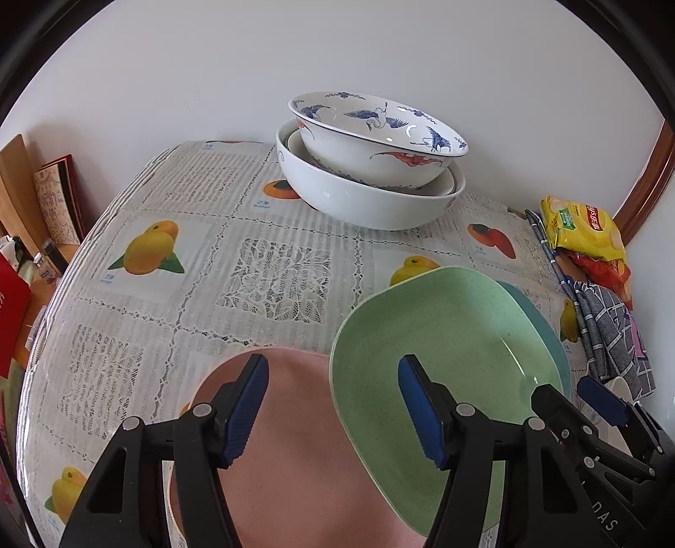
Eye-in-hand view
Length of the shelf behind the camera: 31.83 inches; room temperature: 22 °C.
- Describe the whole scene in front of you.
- A table against a pale wall is covered with a cloth printed with fruit and lace-like patterns. Pink, green and teal plates lie near my gripper, and a patterned bowl sits inside a white bowl at the back. A yellow packet and some folded cloth are at the right edge, with various items off to the left of the table.
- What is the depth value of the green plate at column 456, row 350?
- Around 140 mm.
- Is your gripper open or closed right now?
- It is open.
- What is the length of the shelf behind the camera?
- 31.83 inches
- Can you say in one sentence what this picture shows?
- A gripper is held over a table with a fruit-print cloth, where there are some coloured plates and two stacked bowls.
